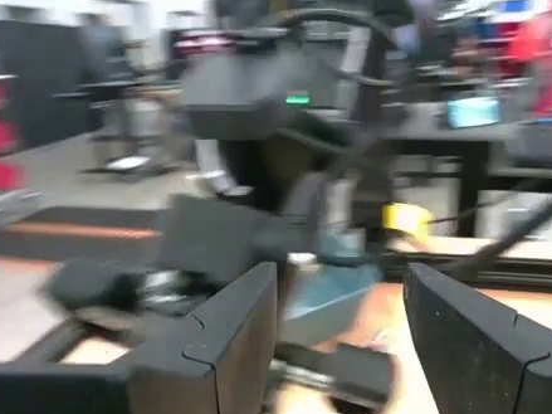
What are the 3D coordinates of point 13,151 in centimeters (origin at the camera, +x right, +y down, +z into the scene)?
(-221.9, -46.9, 362.9)

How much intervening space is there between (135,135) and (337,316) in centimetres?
469.1

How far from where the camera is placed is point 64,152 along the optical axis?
5.46 meters

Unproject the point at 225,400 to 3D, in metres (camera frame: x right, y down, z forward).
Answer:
(-0.008, 0.030, 0.063)

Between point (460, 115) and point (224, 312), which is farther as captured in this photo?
point (460, 115)

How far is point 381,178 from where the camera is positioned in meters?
0.56

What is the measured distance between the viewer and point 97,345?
1.781 ft

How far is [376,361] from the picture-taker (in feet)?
0.62

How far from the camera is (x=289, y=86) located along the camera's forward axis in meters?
0.20

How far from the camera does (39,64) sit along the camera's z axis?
15.760ft

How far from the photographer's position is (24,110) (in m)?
4.74

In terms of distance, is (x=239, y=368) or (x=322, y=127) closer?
(x=239, y=368)

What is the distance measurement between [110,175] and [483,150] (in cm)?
426.9

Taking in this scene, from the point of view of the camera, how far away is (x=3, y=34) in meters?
4.43

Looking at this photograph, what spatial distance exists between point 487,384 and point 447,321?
0.02m

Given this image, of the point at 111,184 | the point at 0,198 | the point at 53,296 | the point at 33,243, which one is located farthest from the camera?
the point at 111,184

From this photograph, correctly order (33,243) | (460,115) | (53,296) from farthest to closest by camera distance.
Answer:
(33,243) → (460,115) → (53,296)

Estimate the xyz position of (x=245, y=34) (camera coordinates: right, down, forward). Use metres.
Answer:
(-0.017, -0.098, 0.235)

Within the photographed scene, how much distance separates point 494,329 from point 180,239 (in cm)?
13.8

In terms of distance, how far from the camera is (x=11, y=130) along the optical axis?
11.827 ft

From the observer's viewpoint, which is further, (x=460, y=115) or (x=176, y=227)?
(x=460, y=115)

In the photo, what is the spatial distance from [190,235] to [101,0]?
217.68 inches

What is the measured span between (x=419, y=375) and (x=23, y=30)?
5.48 meters
